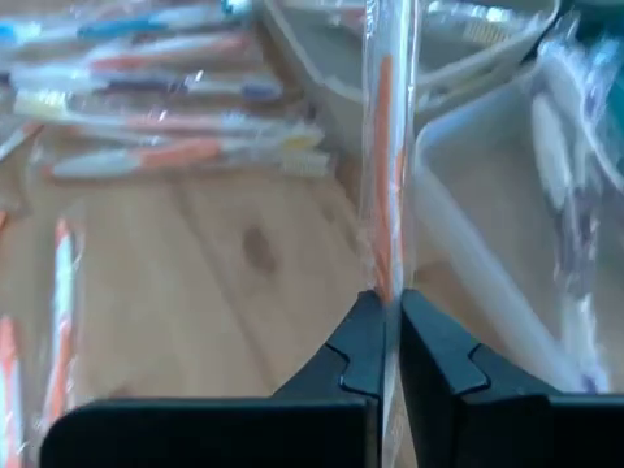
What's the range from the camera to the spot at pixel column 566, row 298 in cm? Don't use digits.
twenty-one centimetres
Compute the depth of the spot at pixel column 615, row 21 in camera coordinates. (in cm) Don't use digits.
twenty-two centimetres
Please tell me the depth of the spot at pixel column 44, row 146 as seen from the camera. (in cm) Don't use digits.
thirty centimetres
